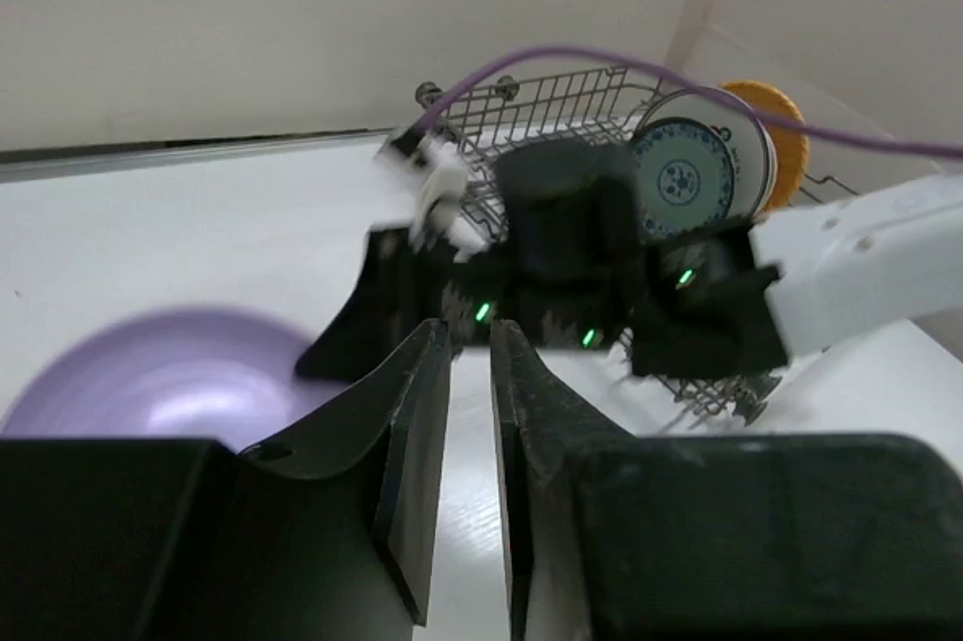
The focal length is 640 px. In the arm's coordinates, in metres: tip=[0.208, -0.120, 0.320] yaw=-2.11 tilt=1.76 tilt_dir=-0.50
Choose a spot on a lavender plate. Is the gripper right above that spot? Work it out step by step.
Lavender plate: pixel (192, 372)
Spot straight below the gripper: below the image
Error right in the image ~ -0.132 m
Error up in the image ~ 0.152 m
Image right, in the arm's axes = (cos(yaw), sin(yaw)) = (cos(-2.11), sin(-2.11)) = (-0.513, -0.858)
Image up, in the arm's axes = (-sin(yaw), cos(yaw)) = (0.858, -0.513)
Move = error right * image right + error up * image up = -0.132 * (-0.513, -0.858) + 0.152 * (0.858, -0.513) = (0.198, 0.035) m
Target = tip + move = (0.208, -0.120) + (0.198, 0.035) = (0.406, -0.085) m
Length of the move = sqrt(0.198**2 + 0.035**2) = 0.201 m
Lined up (within 0.02 m)? 0.201 >= 0.02, so no
